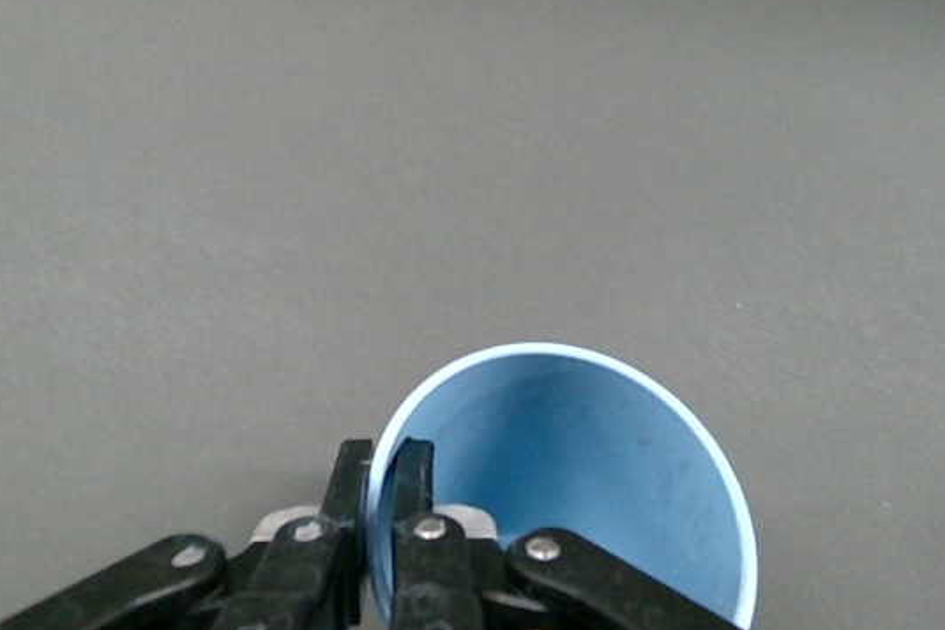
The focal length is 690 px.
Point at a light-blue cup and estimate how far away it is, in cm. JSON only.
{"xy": [553, 435], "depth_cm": 18.2}
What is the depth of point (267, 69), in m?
0.30
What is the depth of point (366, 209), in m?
0.28
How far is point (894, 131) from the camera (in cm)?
30.0
